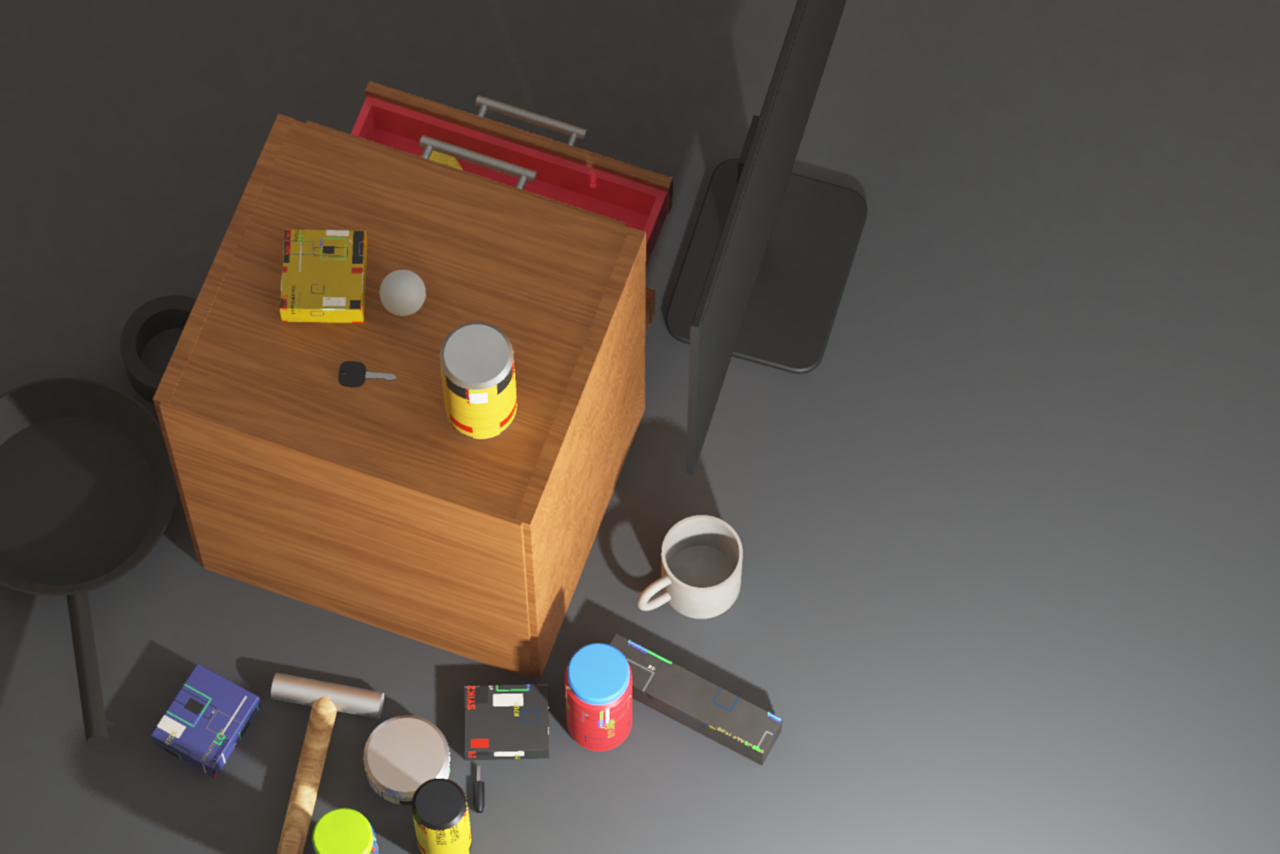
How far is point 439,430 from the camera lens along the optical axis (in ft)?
12.149

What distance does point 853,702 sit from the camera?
4047 millimetres

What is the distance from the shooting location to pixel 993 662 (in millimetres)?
4064

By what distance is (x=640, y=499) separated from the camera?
162.70 inches

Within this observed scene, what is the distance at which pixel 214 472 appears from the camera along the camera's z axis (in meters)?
3.827

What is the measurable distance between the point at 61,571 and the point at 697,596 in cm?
65.1

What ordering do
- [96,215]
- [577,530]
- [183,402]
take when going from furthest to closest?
[96,215] → [577,530] → [183,402]

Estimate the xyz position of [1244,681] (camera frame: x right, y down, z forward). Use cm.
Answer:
(60.9, 25.6, 405.7)

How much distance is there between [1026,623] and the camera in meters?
4.080

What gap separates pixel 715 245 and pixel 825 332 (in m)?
0.152

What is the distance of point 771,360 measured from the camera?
13.722 feet

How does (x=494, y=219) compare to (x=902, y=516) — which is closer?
(x=494, y=219)

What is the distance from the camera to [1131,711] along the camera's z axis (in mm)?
4044

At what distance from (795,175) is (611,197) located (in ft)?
0.962

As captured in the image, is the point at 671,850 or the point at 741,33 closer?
the point at 671,850

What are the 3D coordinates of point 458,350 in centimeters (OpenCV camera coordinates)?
(-16.2, -6.8, 360.1)

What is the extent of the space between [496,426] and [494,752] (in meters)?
0.458
